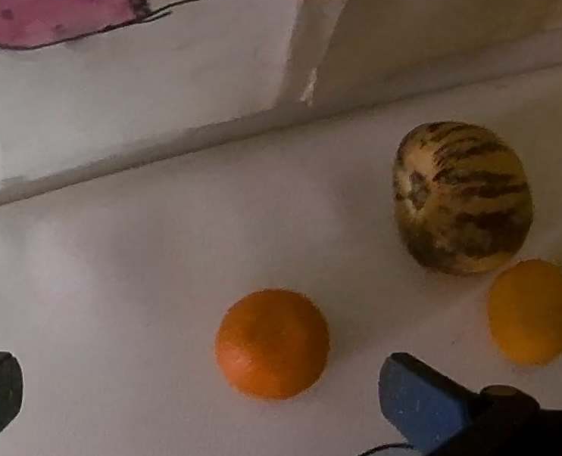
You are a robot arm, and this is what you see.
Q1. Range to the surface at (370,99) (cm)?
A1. 21.5 cm

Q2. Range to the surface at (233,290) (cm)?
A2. 18.5 cm

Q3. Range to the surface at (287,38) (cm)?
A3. 15.3 cm

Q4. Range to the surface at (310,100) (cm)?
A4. 18.1 cm

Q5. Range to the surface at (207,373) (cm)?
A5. 17.3 cm

